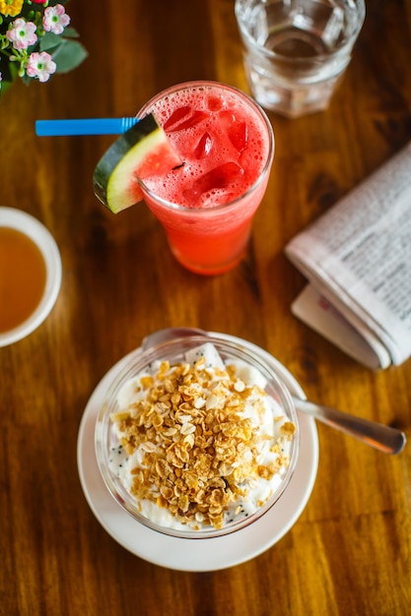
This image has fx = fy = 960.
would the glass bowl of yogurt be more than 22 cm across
No
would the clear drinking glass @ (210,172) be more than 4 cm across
Yes
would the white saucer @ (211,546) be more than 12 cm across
Yes
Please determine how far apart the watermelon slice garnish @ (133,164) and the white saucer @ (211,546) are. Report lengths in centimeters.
24 cm
